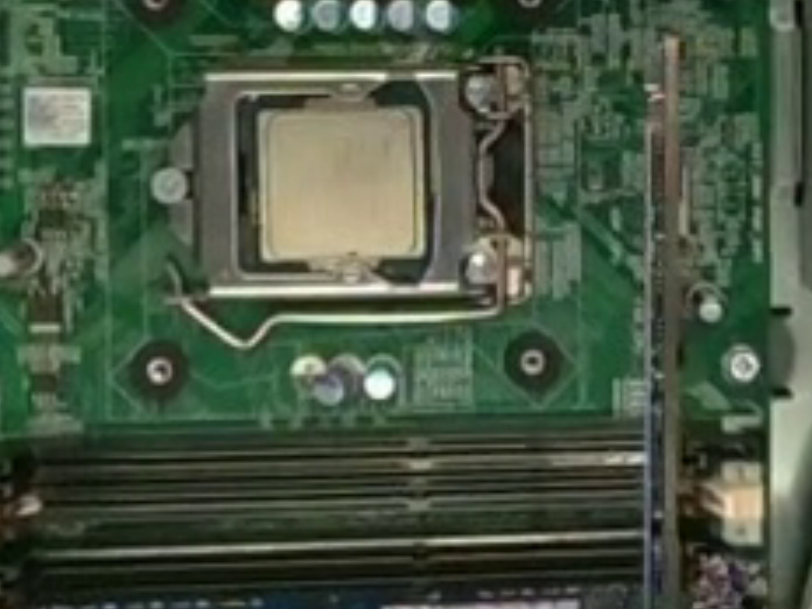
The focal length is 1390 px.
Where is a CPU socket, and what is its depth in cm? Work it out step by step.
Location: (344, 187)
Opposite edges: (190, 182), (530, 182)
Apparent size = 530 - 190 = 340 px
Real size ≈ 6.7 cm
Distance = focal length × real size / apparent size = 1390 × 6.7 / 340 = 27.4 cm
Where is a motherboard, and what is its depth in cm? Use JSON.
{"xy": [155, 103], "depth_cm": 27.8}
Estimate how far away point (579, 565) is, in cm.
28.2
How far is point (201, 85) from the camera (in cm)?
27.8
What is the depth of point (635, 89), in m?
0.29
